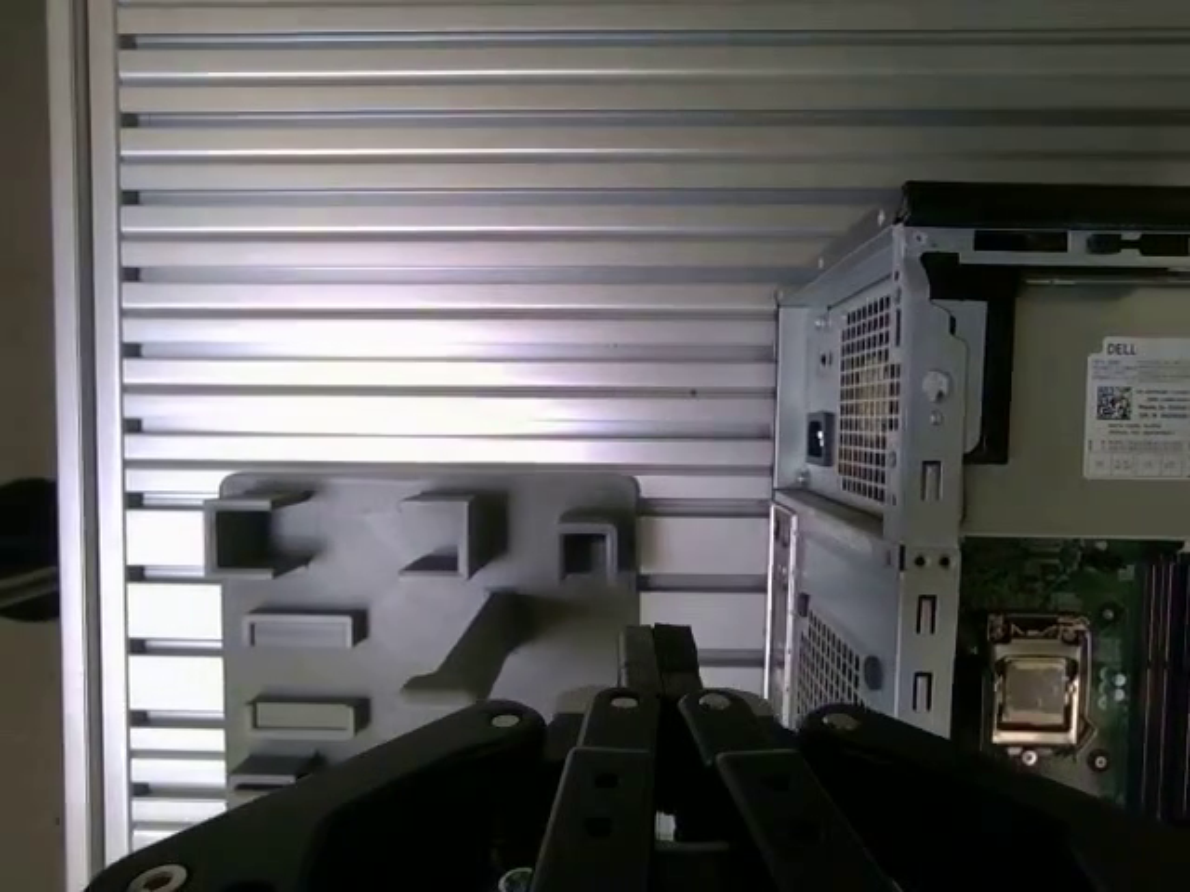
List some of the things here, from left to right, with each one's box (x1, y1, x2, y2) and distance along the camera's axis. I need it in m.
green computer motherboard: [956, 539, 1170, 805]; 0.361 m
computer processor: [987, 613, 1091, 751]; 0.358 m

